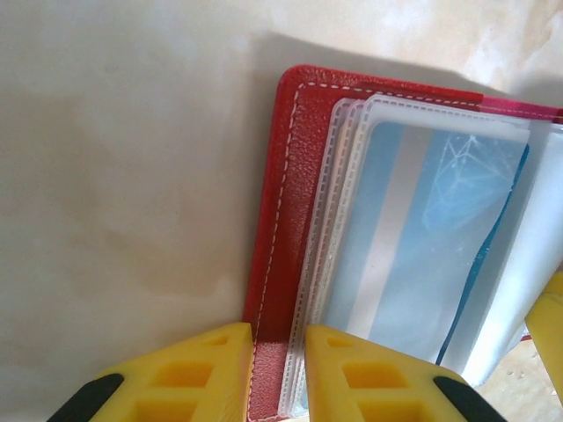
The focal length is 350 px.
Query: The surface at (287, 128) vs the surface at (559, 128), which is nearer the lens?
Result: The surface at (287, 128).
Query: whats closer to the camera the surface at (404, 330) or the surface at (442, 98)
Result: The surface at (442, 98).
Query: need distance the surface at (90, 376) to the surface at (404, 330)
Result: Roughly 88 mm.
